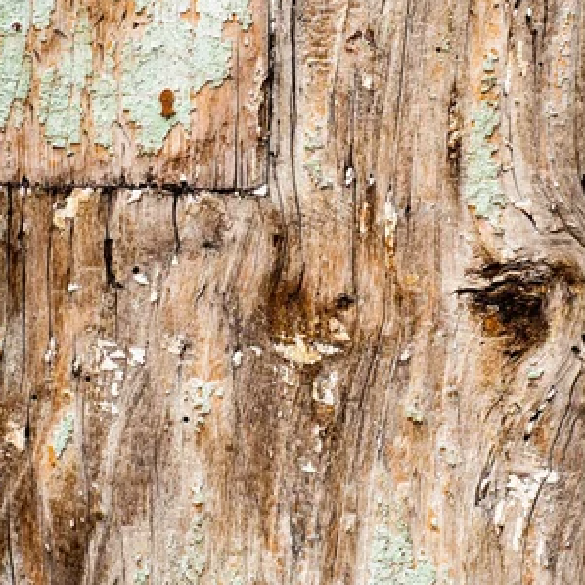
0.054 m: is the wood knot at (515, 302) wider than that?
No

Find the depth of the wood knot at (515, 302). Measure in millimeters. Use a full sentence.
The wood knot at (515, 302) has a depth from the camera of 454 mm.

